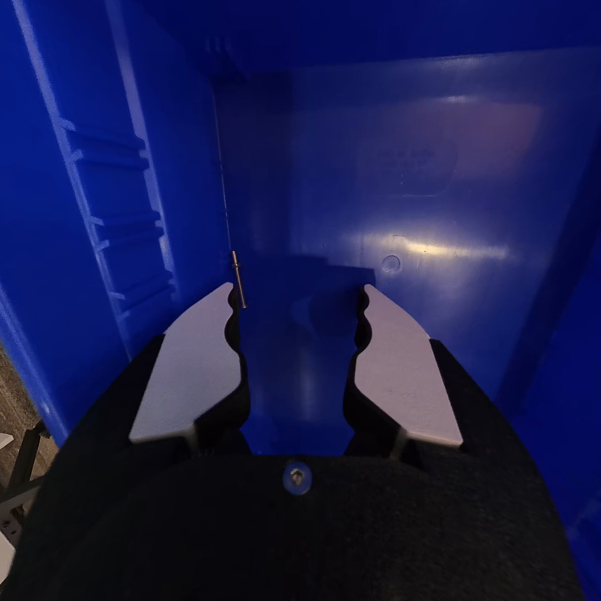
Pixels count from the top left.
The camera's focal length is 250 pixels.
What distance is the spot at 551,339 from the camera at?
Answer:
From where the picture was taken, the spot at 551,339 is about 142 millimeters away.
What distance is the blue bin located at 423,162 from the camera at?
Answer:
From where the picture was taken, the blue bin located at 423,162 is about 120 millimeters away.
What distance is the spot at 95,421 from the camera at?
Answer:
From where the picture was taken, the spot at 95,421 is about 62 millimeters away.
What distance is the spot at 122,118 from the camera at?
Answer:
From where the picture was taken, the spot at 122,118 is about 80 millimeters away.
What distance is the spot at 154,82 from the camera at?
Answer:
From where the picture was taken, the spot at 154,82 is about 88 millimeters away.
